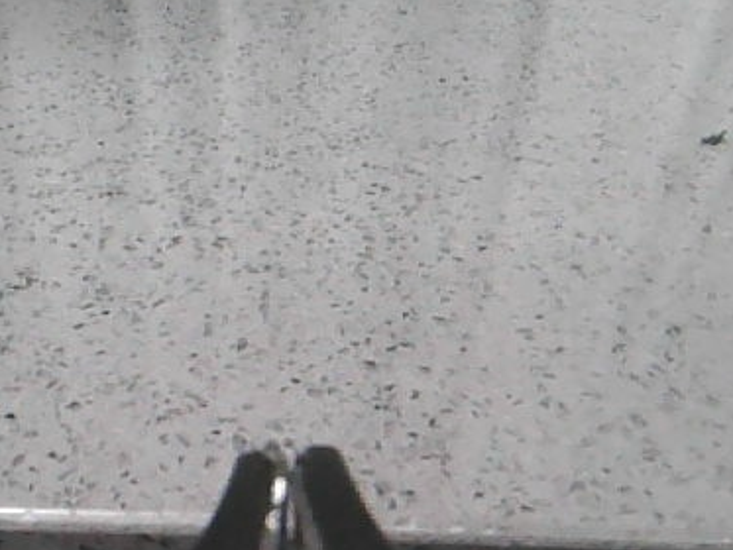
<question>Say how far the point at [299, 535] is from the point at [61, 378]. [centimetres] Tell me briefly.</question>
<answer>The distance is about 10.3 cm.</answer>
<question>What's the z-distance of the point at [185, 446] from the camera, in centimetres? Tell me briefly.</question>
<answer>Roughly 17.2 cm.</answer>
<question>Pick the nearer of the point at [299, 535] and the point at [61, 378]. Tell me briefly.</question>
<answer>The point at [299, 535], I think.</answer>
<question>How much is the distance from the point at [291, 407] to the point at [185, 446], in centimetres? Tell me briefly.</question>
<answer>roughly 2.2 cm</answer>
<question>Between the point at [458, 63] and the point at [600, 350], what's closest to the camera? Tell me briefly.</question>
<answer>The point at [600, 350] is nearer.</answer>
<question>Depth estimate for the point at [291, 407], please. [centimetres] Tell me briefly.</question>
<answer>18.2 cm from the camera.</answer>
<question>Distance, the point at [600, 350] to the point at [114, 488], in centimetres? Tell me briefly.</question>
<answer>It comes to 10.2 cm.</answer>
